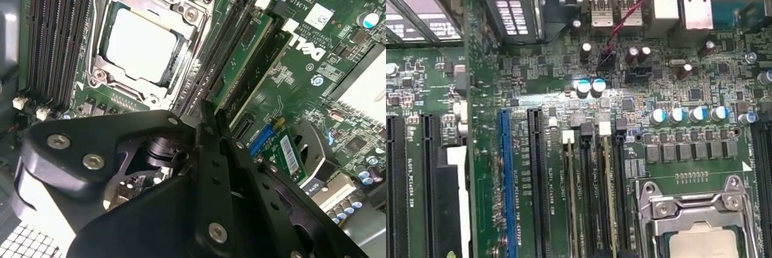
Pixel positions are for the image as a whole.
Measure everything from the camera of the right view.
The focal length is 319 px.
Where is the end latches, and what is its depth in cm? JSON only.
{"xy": [605, 128], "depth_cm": 18.0}
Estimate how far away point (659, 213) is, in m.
0.19
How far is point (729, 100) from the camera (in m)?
0.21
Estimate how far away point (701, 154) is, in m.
0.20
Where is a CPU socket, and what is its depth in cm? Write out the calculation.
Pixel: (706, 245)
Opposite edges: (640, 248), (756, 240)
Size in pixels = sqrt((756 - 640)**2 + (248 - 240)**2) = 116 px
Actual size ~ 7.4 cm
Distance = focal length * actual size / size in pixels = 319 * 7.4 / 116 = 20.3 cm
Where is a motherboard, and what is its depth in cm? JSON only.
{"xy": [702, 81], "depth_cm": 20.9}
